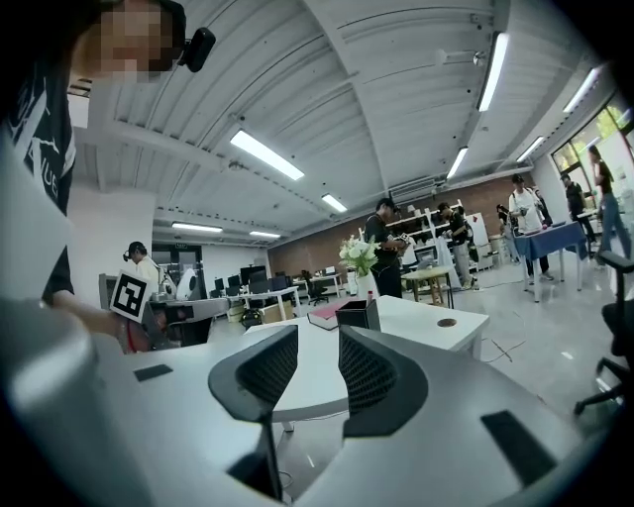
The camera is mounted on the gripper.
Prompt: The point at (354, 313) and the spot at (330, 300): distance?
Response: 4.29 m

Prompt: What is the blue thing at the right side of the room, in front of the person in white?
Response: A table with a blue cloth

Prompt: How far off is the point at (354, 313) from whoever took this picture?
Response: 0.35 m

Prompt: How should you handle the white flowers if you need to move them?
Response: Hold the vase gently, keep it upright, and avoid squeezing the blooms.

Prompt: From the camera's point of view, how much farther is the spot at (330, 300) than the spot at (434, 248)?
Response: 1.01 m

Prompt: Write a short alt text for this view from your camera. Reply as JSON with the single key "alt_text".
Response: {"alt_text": "Fisheye view past a gripper's dark ribbed fingers toward a white table in a bright, open workspace, with several people standing in the background."}

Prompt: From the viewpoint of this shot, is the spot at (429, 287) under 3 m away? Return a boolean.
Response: true

